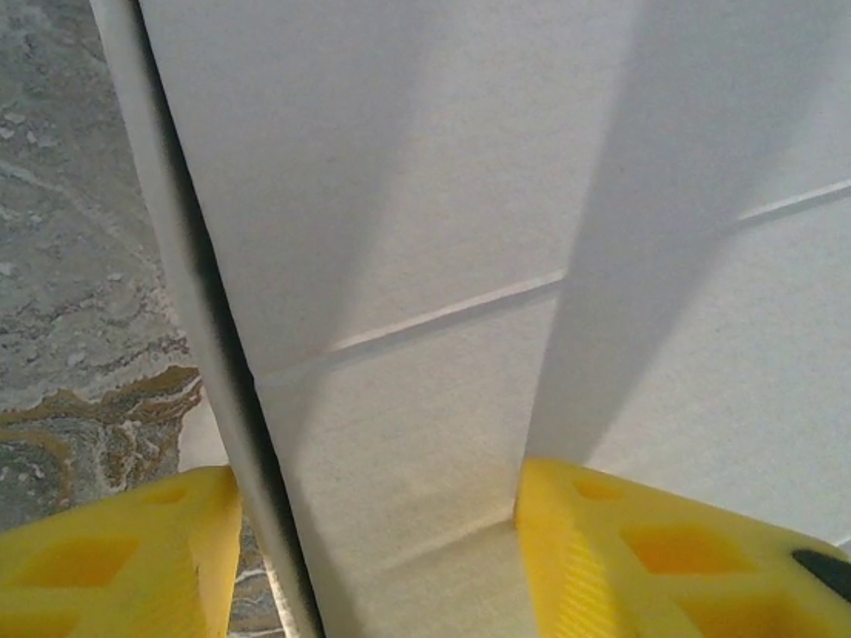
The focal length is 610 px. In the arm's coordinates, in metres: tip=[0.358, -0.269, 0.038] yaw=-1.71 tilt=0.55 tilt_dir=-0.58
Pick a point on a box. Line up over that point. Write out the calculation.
Box: pixel (493, 168)
Spot straight below the gripper: (374, 496)
Offset right in the image ≈ 0.016 m
Offset up in the image ≈ 0.051 m
Image right, in the arm's axes = (cos(yaw), sin(yaw)) = (cos(-1.71), sin(-1.71)) = (-0.139, -0.990)
Image up, in the arm's axes = (-sin(yaw), cos(yaw)) = (0.990, -0.139)
Move = offset right · image right + offset up · image up = 0.016 · (-0.139, -0.990) + 0.051 · (0.990, -0.139) = (0.048, -0.023) m
New position = tip + move = (0.358, -0.269) + (0.048, -0.023) = (0.406, -0.292) m
Length of the move = √(0.048² + (-0.023)²) = 0.053 m
Lined up before the move (within 0.02 m)? 0.053 ≥ 0.02, so no
